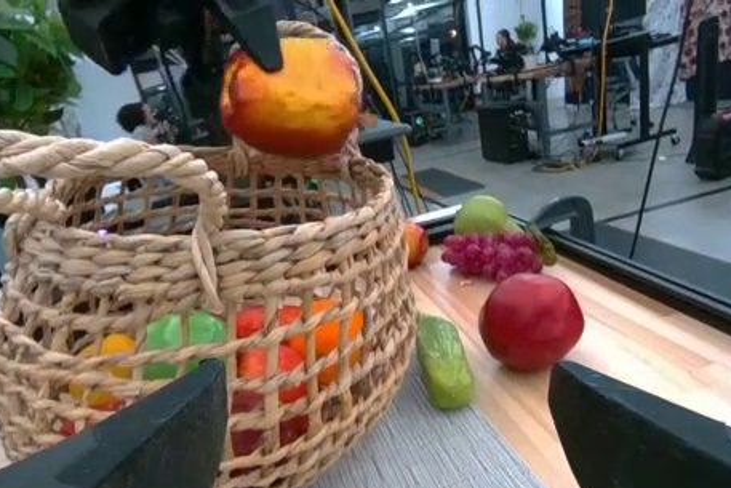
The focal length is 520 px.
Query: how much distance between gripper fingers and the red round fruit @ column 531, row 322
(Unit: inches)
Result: That's about 12.6 in.
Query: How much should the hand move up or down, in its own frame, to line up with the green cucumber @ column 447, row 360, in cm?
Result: Shift 13.8 cm down.
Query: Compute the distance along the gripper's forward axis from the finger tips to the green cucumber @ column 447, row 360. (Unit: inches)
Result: 10.4 in in the pointing direction.
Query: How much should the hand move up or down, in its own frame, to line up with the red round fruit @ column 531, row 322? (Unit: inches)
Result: It's 4.3 in down in the gripper's frame.
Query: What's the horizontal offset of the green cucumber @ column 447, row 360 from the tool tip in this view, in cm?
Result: 6.4 cm right, approximately.
